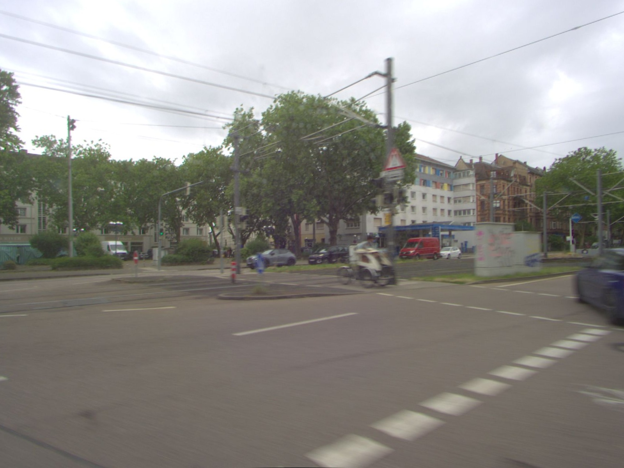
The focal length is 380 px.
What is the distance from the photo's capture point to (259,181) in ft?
147

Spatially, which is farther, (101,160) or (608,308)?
(101,160)

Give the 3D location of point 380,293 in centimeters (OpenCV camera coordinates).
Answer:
(198, 167, 1116)

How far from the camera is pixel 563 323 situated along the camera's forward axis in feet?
25.2

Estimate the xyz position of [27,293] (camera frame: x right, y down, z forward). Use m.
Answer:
(-9.11, 1.81, 11.85)

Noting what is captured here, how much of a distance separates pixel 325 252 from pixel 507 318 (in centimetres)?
2624

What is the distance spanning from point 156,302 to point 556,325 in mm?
8915

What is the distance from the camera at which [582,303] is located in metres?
9.81

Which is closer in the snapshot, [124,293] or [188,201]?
[124,293]

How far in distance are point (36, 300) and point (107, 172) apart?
4981cm

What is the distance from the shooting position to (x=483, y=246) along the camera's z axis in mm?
15261

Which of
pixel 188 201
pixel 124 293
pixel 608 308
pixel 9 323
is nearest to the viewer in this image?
pixel 9 323

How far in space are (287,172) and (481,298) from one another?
37.3 m

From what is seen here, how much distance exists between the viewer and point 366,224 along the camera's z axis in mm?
68809

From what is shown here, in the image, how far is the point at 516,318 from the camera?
7.99 m

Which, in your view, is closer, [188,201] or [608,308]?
[608,308]

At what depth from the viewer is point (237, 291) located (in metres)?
11.2

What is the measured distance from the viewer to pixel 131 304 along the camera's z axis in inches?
362

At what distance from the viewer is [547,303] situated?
10.00 metres

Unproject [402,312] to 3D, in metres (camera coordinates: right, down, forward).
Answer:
(1.97, 1.65, 8.44)

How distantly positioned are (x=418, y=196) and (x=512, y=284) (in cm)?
6866

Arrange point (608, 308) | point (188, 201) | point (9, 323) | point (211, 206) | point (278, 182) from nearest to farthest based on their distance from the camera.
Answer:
point (9, 323) < point (608, 308) < point (278, 182) < point (211, 206) < point (188, 201)

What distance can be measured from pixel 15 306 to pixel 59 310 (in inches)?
63.3
